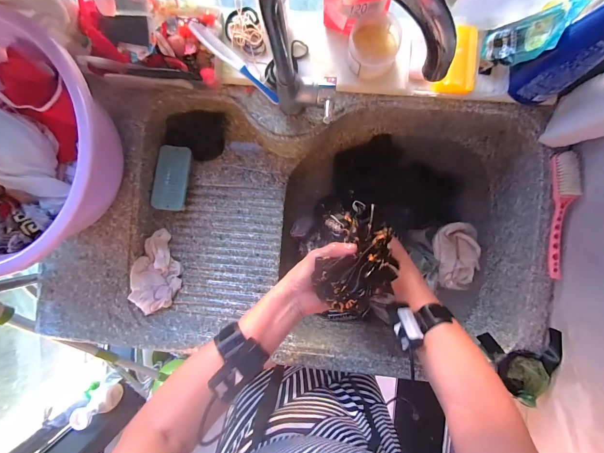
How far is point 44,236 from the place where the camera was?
16.37 inches

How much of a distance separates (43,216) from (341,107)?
51.3 cm

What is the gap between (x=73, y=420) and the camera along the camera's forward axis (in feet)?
3.265

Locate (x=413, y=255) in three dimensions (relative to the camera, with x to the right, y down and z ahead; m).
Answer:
(0.263, 0.068, 0.678)

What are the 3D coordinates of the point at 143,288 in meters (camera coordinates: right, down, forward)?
(-0.313, 0.122, 0.567)

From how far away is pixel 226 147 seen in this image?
2.139 feet

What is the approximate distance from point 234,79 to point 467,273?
2.155ft

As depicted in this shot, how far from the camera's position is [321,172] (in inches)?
27.58

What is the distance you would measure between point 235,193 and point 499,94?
528mm

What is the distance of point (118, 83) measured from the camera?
0.526 meters

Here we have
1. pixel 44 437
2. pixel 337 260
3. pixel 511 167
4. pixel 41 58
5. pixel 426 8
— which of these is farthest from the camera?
pixel 44 437

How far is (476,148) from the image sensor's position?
2.164 feet

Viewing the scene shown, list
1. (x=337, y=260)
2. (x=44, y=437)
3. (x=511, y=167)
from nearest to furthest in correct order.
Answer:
(x=337, y=260), (x=511, y=167), (x=44, y=437)

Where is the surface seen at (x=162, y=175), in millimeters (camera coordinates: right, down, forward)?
(-287, -106, 592)

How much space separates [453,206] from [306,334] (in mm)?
452

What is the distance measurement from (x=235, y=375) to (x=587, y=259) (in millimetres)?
570

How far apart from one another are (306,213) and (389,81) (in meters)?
0.330

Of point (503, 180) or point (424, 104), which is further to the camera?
point (503, 180)

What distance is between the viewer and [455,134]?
64.5 centimetres

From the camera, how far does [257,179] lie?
64.2 centimetres

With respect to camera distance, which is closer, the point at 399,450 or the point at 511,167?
the point at 399,450

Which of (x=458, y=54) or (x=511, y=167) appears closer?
(x=458, y=54)

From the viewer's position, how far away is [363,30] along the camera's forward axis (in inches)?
19.00
